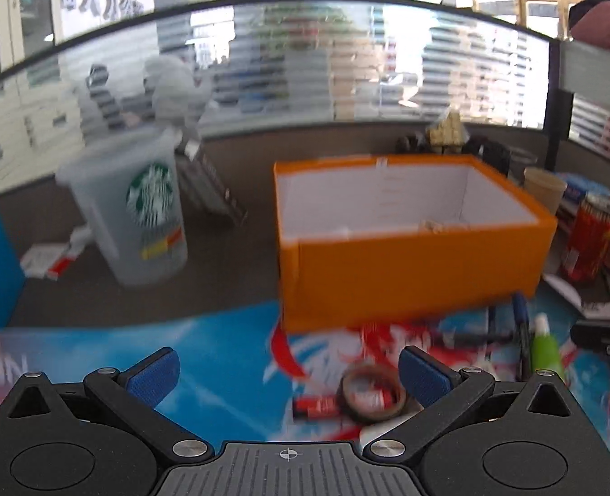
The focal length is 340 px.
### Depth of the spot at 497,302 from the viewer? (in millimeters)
It's 329 millimeters away.

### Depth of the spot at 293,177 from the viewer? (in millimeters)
It's 437 millimeters away.

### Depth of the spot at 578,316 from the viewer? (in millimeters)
It's 302 millimeters away.

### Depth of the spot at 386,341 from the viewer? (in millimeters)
It's 307 millimeters away.

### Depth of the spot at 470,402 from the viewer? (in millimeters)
It's 73 millimeters away.

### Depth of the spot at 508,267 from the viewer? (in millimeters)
It's 301 millimeters away.

